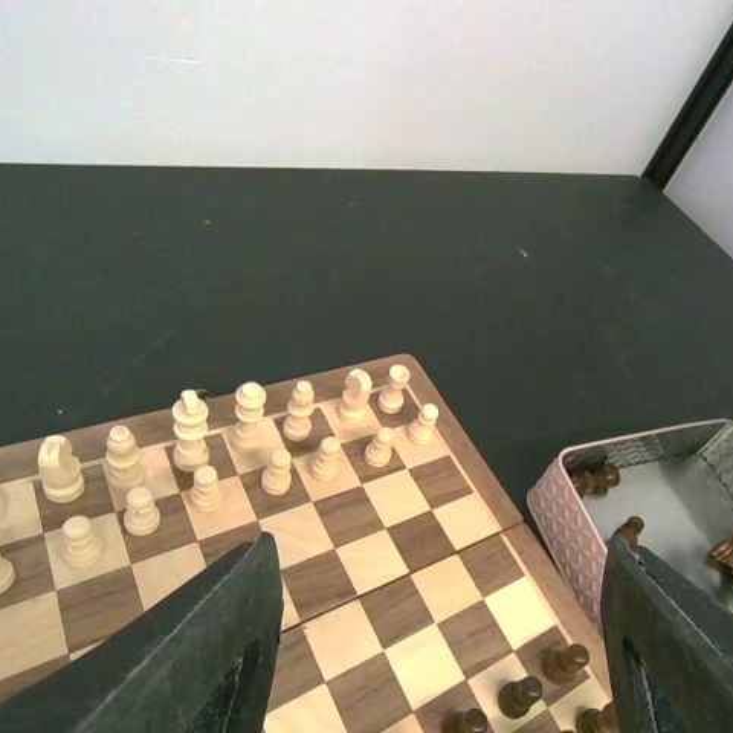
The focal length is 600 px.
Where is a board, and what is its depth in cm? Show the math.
Location: (423, 649)
Opposite edges: (290, 629), (584, 629)
Size in pixels = 584 − 290 = 294 px
True size ≈ 15.5 cm
Distance from the camera = focal length × true size ÷ size in pixels = 600 × 15.5 ÷ 294 = 31.6 cm
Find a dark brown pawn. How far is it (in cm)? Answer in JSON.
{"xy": [562, 665], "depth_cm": 29.0}
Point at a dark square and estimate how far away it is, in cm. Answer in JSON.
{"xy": [96, 607], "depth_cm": 26.1}
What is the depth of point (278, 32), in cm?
50.8
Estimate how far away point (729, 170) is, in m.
0.781
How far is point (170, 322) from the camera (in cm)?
41.1
